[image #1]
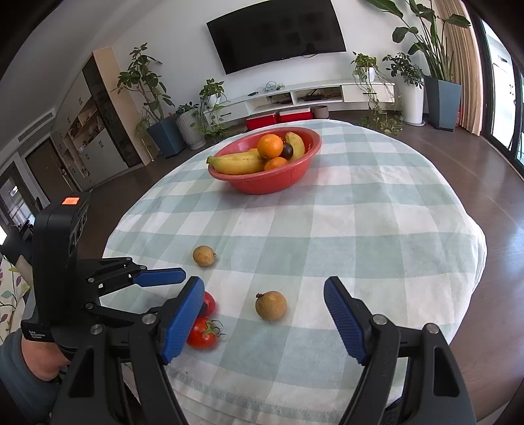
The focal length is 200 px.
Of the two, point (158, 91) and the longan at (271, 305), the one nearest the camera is the longan at (271, 305).
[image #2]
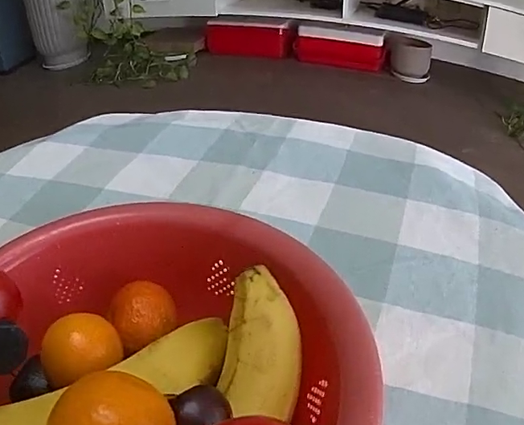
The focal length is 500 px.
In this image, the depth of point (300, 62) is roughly 199.6 cm.
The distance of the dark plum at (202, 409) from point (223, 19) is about 205.7 cm.
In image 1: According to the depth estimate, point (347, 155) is 33.6 cm from the camera.
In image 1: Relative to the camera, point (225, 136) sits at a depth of 202.0 cm.
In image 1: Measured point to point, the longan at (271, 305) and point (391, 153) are 35.0 cm apart.
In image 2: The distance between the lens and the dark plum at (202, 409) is 14.4 cm.
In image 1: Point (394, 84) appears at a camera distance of 118.4 cm.
